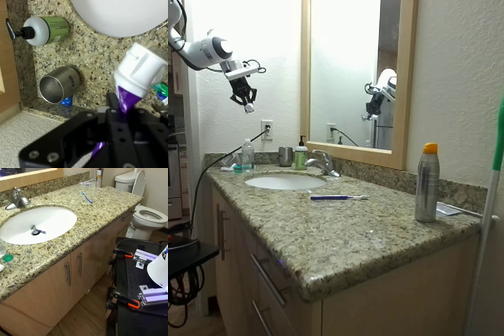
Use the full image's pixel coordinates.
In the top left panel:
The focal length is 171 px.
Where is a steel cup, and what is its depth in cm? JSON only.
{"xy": [60, 84], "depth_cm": 42.6}
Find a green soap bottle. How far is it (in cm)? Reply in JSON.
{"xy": [47, 30], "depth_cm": 39.3}
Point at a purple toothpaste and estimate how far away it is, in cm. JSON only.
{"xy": [127, 99], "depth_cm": 12.8}
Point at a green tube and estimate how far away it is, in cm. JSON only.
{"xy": [164, 93], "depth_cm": 42.1}
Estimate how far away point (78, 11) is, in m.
0.474
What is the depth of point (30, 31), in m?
0.372
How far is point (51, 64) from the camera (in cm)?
55.4
